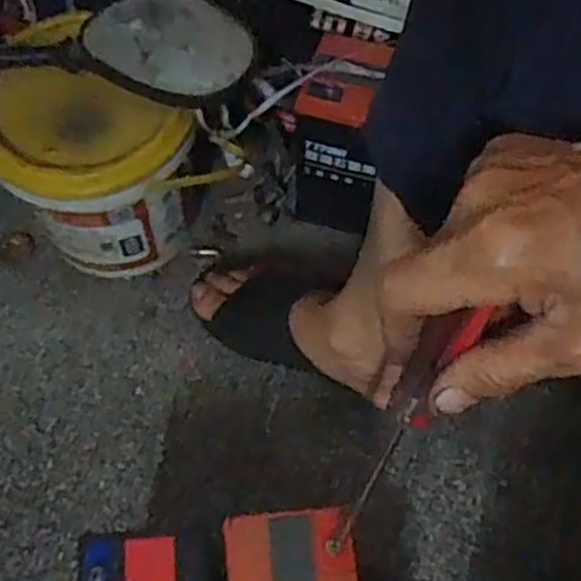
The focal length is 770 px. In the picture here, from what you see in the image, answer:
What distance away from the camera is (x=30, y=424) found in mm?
641

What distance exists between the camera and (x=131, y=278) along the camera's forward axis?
27.98 inches

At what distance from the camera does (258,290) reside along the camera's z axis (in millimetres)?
660

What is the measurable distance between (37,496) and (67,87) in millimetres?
324

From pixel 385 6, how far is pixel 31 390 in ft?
1.41

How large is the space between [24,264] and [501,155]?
0.54 metres

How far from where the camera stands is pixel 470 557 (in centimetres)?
59.7

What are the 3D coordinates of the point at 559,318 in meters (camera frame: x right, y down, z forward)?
(0.089, 0.009, 0.259)

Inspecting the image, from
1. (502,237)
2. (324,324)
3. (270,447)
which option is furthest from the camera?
(270,447)

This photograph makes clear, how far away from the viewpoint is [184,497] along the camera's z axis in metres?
0.62

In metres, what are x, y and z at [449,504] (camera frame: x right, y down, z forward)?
(0.127, 0.171, 0.614)

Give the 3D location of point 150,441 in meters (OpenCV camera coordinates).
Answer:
(-0.117, 0.126, 0.639)

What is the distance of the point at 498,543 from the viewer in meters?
0.60

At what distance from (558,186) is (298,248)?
0.48 m

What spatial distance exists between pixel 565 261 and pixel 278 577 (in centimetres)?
27.2

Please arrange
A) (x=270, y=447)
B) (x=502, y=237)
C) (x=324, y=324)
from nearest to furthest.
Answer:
1. (x=502, y=237)
2. (x=324, y=324)
3. (x=270, y=447)

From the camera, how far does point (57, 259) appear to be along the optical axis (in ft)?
2.33

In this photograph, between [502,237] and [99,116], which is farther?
[99,116]

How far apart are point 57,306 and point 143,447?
15.4 cm

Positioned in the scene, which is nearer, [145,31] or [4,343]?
[145,31]

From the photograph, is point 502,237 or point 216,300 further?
point 216,300

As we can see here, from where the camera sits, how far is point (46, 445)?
63.5 centimetres

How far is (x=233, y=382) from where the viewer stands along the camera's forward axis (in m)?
0.67
